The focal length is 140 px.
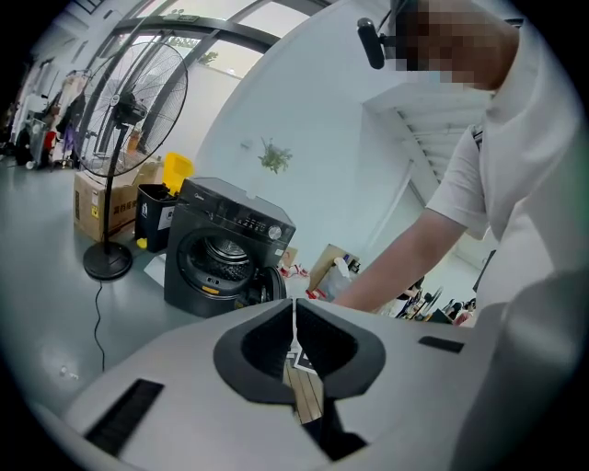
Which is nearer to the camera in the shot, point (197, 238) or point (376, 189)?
point (197, 238)

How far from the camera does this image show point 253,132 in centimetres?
106.6

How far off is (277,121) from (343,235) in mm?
1414

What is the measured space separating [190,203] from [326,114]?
4.675 ft

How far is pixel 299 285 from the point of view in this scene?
1.180 m

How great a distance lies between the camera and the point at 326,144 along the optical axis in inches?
48.13

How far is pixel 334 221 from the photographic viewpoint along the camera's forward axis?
1.549 metres

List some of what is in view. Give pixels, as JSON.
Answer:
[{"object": "cardboard box", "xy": [93, 207]}, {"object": "standing fan", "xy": [121, 138]}]

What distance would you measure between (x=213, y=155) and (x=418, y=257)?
58.68 inches

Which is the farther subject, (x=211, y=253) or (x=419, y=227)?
(x=211, y=253)

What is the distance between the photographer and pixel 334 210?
1.498m

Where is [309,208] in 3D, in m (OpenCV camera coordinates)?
(0.158, -0.267, 1.426)

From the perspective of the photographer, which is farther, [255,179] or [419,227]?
[255,179]

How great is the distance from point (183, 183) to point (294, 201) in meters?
0.994

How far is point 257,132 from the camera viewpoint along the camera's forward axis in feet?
3.517

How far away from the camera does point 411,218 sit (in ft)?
6.523

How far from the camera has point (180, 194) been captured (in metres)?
0.516

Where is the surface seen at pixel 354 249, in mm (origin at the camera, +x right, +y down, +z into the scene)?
(815, 213, 1789)
